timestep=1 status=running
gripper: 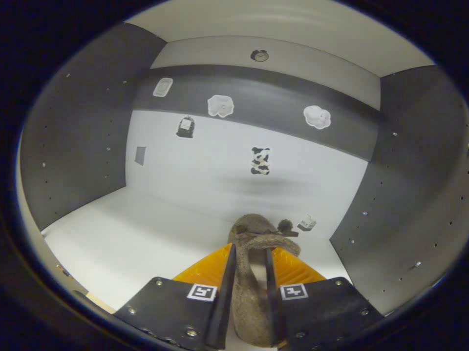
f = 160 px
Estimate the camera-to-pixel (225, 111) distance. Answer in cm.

23.6

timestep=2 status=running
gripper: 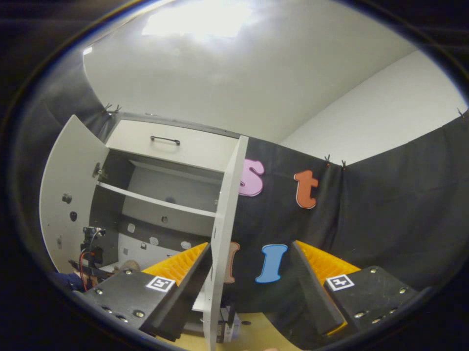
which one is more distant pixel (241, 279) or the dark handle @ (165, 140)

pixel (241, 279)

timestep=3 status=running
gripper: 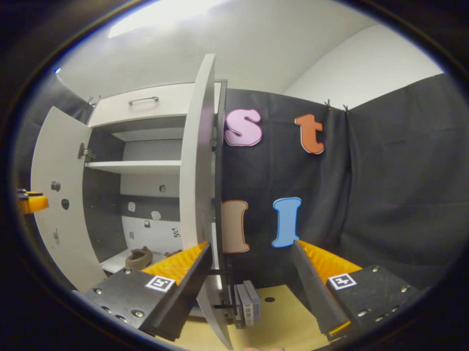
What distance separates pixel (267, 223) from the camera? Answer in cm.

68.7

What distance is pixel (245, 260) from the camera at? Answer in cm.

67.2

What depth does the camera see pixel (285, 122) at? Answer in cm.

72.9

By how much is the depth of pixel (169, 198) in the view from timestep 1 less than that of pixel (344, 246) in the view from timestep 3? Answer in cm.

32.2

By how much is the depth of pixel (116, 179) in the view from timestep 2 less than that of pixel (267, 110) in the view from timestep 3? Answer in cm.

20.0

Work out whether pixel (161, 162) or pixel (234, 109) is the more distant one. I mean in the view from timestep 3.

pixel (234, 109)

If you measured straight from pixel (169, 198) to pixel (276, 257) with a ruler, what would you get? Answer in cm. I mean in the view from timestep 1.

25.2

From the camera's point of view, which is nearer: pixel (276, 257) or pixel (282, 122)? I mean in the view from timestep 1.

pixel (276, 257)

